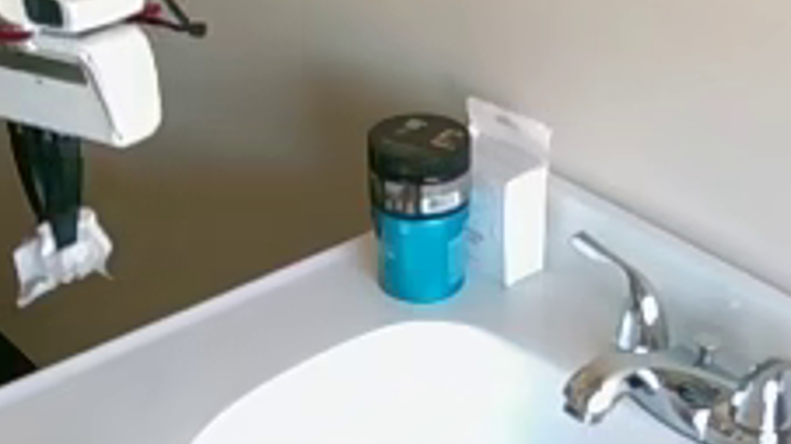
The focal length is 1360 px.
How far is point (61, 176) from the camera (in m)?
0.974
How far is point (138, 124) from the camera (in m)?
0.913
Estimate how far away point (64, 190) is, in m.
0.983
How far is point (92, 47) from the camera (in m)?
0.880
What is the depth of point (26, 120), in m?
0.954
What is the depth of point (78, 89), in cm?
90.9
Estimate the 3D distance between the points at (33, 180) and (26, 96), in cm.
7.1
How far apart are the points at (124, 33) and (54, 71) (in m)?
0.059
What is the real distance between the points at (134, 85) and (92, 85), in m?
0.027
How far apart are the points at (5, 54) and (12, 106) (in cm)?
3.7
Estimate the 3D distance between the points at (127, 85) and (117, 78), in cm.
1.0
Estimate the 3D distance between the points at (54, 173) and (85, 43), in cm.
12.7
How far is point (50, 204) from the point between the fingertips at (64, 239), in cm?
3.6
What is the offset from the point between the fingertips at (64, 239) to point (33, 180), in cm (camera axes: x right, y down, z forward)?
-1.3, -4.1, -2.8
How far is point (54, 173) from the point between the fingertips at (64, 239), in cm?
6.3
